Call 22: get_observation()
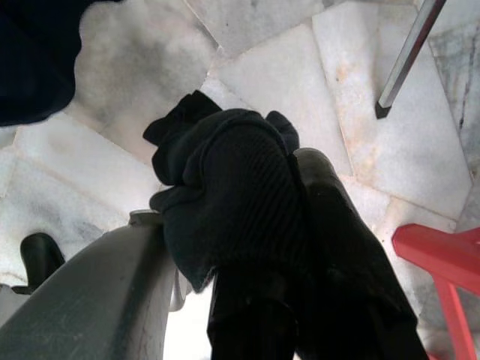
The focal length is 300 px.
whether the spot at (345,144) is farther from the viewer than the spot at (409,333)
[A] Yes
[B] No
[A]
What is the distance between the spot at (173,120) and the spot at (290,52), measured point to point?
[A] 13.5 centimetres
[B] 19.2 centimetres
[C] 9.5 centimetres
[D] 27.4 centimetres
[D]
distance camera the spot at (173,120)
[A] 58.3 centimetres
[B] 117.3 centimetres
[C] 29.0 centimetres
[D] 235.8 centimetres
[A]
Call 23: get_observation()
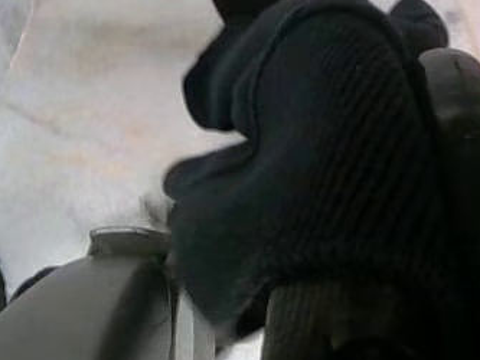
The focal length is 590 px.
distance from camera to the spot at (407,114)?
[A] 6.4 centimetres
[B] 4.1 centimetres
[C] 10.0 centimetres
[A]
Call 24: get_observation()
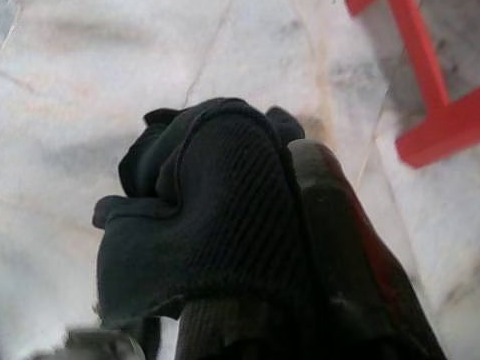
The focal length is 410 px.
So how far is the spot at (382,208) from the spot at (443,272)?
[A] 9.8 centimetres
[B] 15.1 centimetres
[B]
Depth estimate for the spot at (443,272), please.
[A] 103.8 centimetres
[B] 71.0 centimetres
[B]
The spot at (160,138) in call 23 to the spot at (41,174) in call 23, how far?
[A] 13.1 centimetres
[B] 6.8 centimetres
[A]
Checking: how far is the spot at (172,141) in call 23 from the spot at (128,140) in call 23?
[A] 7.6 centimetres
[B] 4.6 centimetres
[B]
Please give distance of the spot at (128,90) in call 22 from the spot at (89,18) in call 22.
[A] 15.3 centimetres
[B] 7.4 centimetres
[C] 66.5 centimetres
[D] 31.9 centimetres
[A]
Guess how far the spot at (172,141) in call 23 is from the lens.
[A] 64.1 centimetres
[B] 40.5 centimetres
[A]
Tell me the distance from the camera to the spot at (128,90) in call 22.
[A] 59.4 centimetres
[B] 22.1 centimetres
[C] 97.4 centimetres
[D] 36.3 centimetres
[A]
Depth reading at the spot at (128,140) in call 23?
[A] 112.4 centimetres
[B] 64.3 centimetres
[B]
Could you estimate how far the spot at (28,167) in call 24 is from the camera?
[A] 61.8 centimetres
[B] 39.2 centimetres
[A]
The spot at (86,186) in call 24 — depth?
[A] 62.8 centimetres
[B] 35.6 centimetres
[A]
